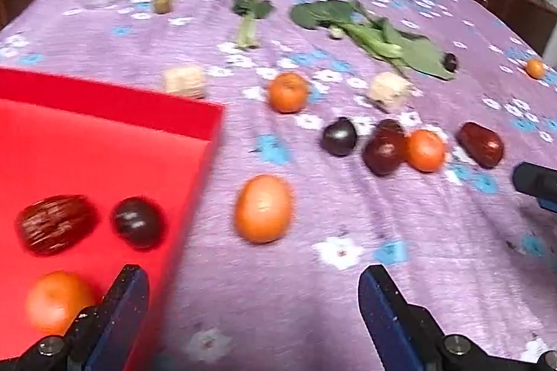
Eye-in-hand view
Input: With the orange located at (263, 208) as the goal, is the required motion of the wrinkled date located at (55, 223) to the left or to the right in the image?
Output: Right
Input: For a robot that picked up the dark plum located at (137, 221), which way would it carry it to reach the red tray located at (46, 141), left or right in the frame?
Output: Left
Input: Is the width of the orange located at (263, 208) larger than 0.02 metres?
Output: Yes
Input: Toward the red tray located at (46, 141) in the image: is the dark plum located at (137, 221) moved up or down?
Output: Up
Input: Should the red tray located at (46, 141) go down or up in the frame in order to reach the orange located at (263, 208)?
Output: Down
Input: Judging by the image, which way, down or up, should the wrinkled date located at (55, 223) go to reach the red tray located at (46, 141)?
Output: Up
